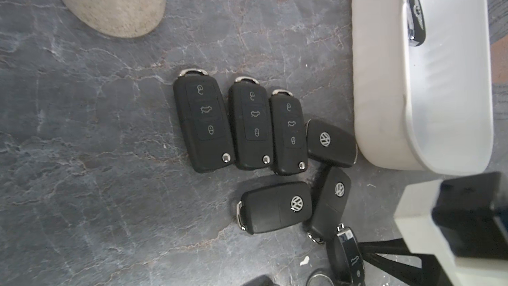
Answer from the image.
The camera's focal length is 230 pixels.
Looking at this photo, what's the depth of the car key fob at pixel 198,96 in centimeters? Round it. approximately 16 cm
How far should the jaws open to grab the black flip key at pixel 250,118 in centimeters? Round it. approximately 3 cm
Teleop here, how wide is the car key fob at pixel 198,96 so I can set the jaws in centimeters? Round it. approximately 3 cm
